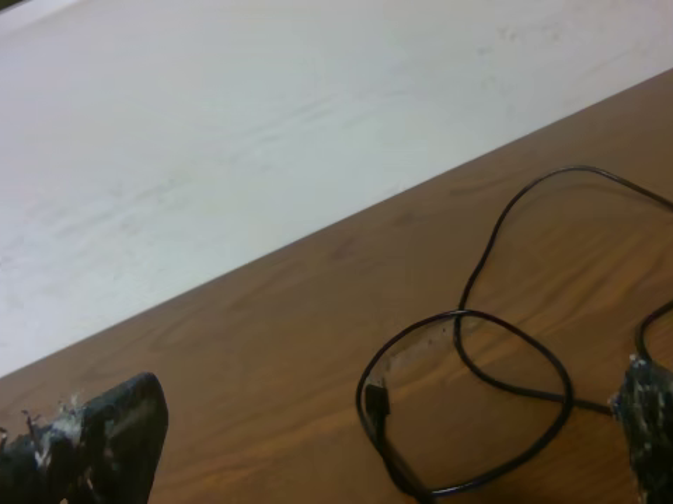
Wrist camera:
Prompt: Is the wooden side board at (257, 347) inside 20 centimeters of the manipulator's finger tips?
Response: No

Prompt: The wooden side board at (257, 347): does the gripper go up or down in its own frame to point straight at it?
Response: Down

